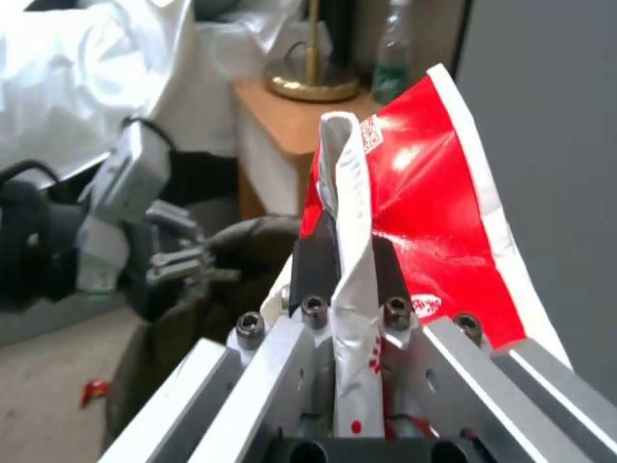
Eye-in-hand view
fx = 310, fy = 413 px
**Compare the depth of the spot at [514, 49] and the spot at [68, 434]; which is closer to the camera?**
The spot at [514, 49], by the look of it.

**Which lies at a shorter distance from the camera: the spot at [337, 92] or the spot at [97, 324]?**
The closer one is the spot at [337, 92].

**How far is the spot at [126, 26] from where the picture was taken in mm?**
Depth: 648 millimetres.

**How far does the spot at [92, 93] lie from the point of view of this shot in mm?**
Looks like 586 millimetres.

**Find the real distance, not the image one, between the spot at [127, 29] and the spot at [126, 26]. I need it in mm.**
Best guess: 5 millimetres.

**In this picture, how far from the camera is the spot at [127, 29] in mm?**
It's about 649 millimetres away.

